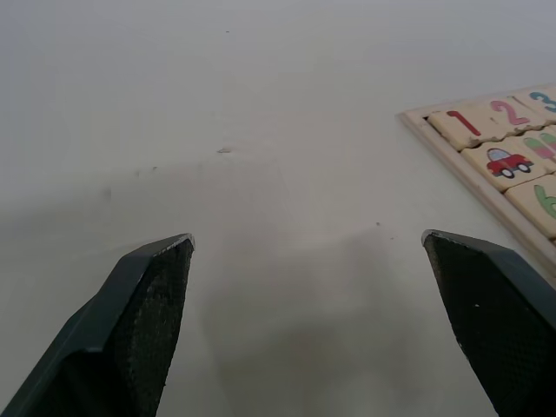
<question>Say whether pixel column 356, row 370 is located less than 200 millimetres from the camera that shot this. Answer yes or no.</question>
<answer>yes</answer>
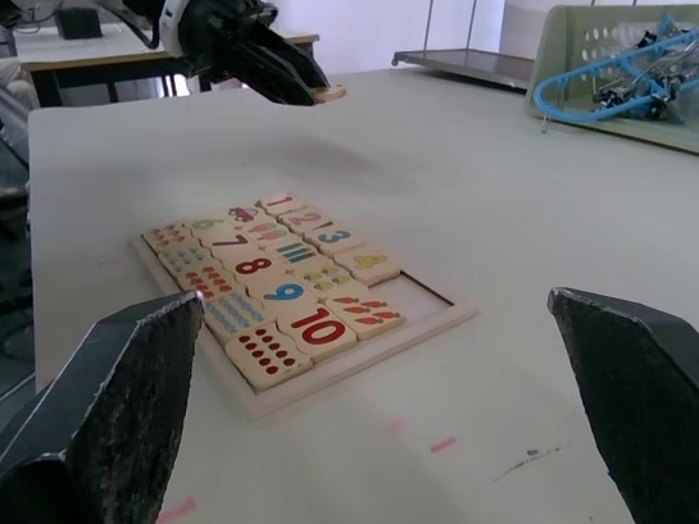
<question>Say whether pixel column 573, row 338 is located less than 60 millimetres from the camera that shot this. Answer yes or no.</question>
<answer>no</answer>
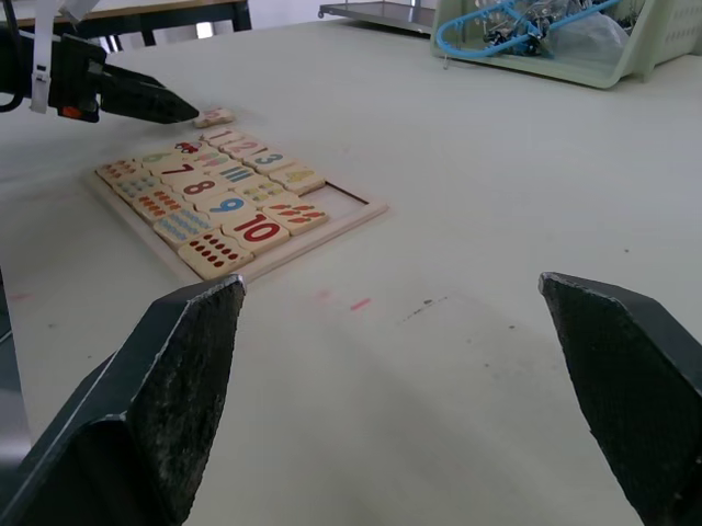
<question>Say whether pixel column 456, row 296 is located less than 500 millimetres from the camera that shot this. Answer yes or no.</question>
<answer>yes</answer>
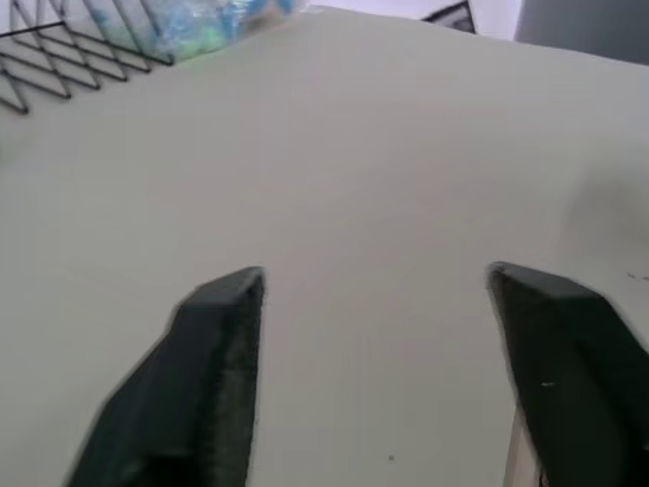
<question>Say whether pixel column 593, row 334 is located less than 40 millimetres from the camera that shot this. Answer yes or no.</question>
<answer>no</answer>
